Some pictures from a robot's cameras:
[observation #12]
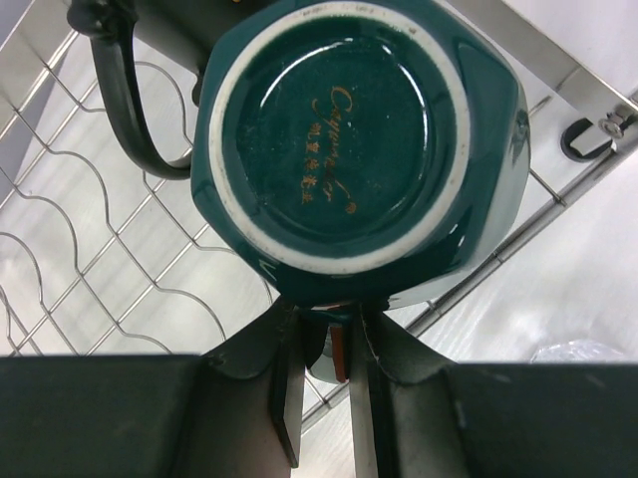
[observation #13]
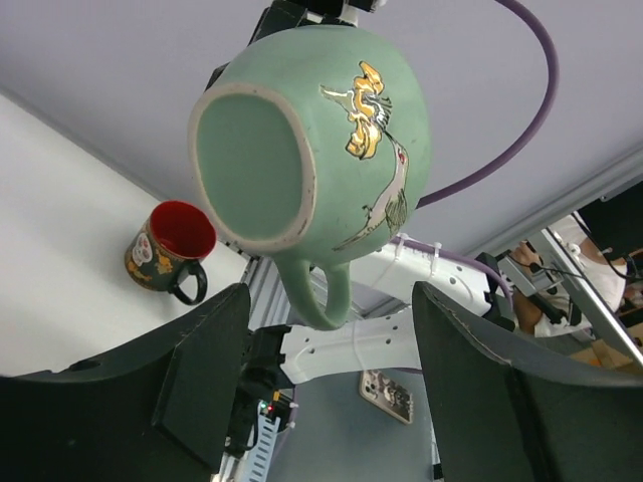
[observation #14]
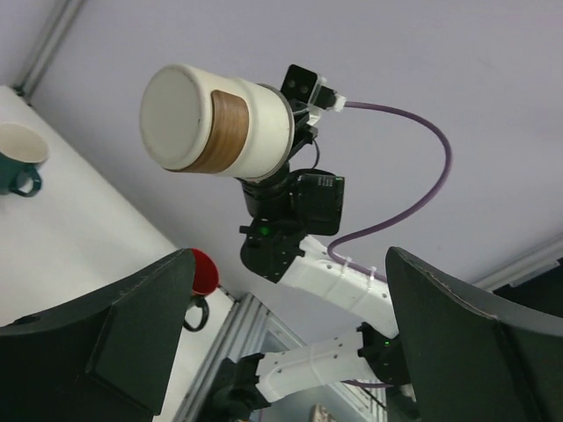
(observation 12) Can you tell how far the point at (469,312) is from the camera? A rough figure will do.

23 cm

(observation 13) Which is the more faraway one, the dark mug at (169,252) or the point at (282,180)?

the dark mug at (169,252)

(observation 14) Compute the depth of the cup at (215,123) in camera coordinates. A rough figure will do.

20 cm

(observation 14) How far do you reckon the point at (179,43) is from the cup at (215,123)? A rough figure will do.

60 cm

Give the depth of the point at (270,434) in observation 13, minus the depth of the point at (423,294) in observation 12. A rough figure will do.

52 cm

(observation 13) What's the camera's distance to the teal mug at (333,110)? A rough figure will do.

11 cm

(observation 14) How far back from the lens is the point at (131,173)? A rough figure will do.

84 cm

